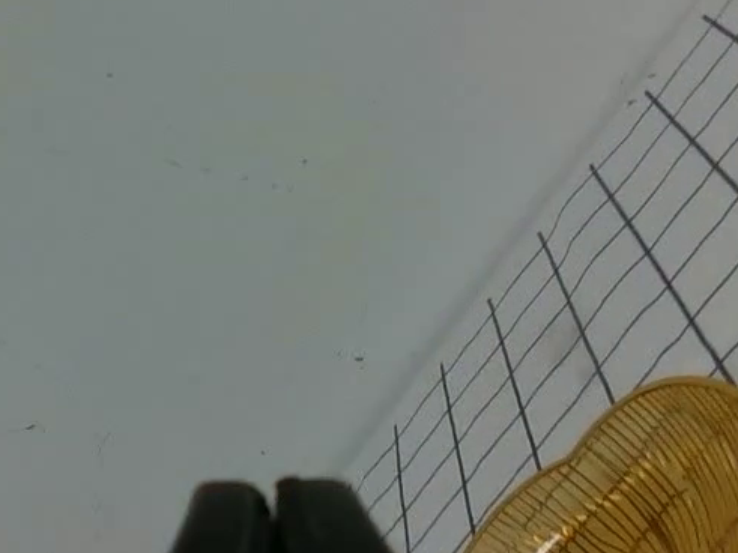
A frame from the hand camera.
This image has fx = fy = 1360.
I'd like to know the distance between the point at column 523, row 401 and the point at column 139, row 197. Use centimetres.
Straight line: 24.8 cm.
I'd like to know the distance between the point at column 101, row 266 and the point at column 155, row 311. Use centimetres.
Straight line: 4.3 cm.
I'd like to know the distance between the point at column 480, row 404 and the point at column 47, row 275. Use centimetres.
Straight line: 26.1 cm.
What's the distance from my viewpoint to the point at column 47, row 275, in centimetres?
Its depth is about 78.5 cm.
Does the point at column 241, row 170 lie beyond 200 cm of the camera? Write 1 for yes and 0 for no.
0
